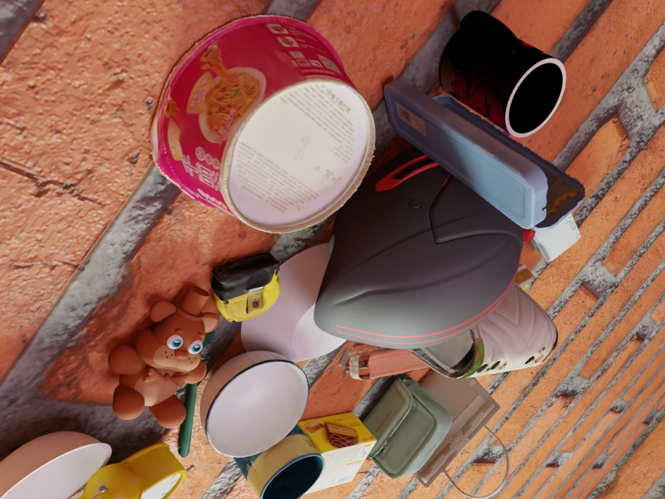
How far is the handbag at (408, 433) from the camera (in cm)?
95.3
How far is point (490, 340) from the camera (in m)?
0.78
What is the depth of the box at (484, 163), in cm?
58.7
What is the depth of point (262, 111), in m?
0.49
